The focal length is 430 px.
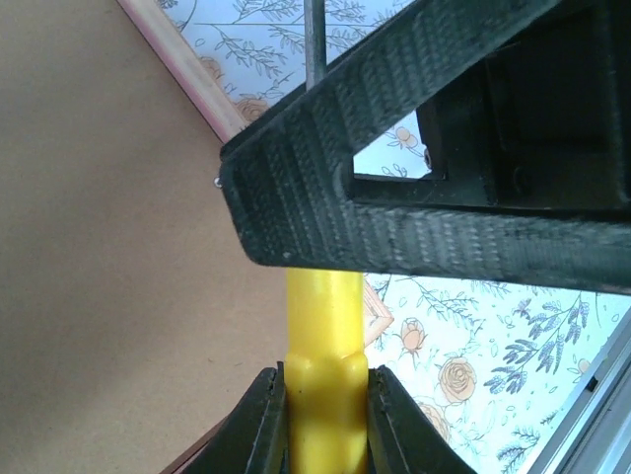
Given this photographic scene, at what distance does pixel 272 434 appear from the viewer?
0.207 feet

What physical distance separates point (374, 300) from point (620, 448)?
19.7cm

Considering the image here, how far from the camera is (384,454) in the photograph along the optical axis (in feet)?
0.198

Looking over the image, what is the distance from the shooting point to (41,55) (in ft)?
0.725

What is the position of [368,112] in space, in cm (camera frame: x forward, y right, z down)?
(6.0, 0.7, -1.8)

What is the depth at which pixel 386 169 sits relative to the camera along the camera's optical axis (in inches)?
11.09

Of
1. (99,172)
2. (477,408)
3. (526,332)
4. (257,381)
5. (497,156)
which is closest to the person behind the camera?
(257,381)

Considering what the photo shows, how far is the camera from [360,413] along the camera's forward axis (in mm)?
75

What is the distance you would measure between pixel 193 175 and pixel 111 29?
9.5 cm

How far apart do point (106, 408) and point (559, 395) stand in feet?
0.891

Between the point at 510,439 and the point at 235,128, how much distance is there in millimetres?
247

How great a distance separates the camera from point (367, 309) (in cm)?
25.0

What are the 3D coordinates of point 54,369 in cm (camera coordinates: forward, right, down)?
(18.9, -11.6, 5.9)

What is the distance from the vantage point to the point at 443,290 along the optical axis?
0.272 metres

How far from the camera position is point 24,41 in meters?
0.220

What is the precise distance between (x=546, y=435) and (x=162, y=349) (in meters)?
0.241

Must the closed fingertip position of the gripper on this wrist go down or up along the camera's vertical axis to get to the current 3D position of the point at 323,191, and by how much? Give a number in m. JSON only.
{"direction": "up", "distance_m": 0.041}

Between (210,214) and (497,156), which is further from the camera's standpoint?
(210,214)

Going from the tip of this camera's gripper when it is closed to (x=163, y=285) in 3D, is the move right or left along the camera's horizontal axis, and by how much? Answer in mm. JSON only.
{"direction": "left", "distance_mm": 78}

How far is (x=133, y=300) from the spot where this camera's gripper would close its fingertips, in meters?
0.143

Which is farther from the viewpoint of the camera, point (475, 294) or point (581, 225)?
point (475, 294)

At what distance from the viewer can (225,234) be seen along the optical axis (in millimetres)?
227

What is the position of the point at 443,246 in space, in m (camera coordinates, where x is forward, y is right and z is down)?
(0.065, 0.019, 0.001)

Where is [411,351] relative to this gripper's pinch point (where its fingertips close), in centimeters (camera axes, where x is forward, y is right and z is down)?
(16.0, 5.5, 3.4)

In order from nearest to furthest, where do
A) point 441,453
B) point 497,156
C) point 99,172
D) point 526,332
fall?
point 441,453 < point 497,156 < point 99,172 < point 526,332

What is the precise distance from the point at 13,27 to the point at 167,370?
194 millimetres

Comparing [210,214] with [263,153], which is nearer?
[263,153]
